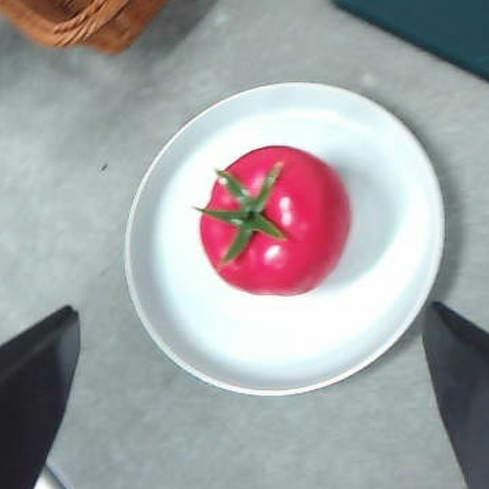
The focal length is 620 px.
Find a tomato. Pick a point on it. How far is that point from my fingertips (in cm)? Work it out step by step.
Where the fingertips would meet: pixel (256, 324), depth ~ 12.3 cm
Tomato: pixel (275, 217), depth ~ 30.9 cm
Forward = object depth - fingertip depth = 30.9 - 12.3 = 18.6 cm
Right of the fingertips ~ 1.1 cm
Down from the fingertips ~ -0.8 cm
Straight-line distance = sqrt(forward**2 + right**2 + down**2) = sqrt(18.6**2 + 1.1**2 + (-0.8)**2) = 18.6 cm
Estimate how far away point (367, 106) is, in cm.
36.6
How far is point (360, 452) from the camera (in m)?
0.309
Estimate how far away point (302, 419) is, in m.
0.323
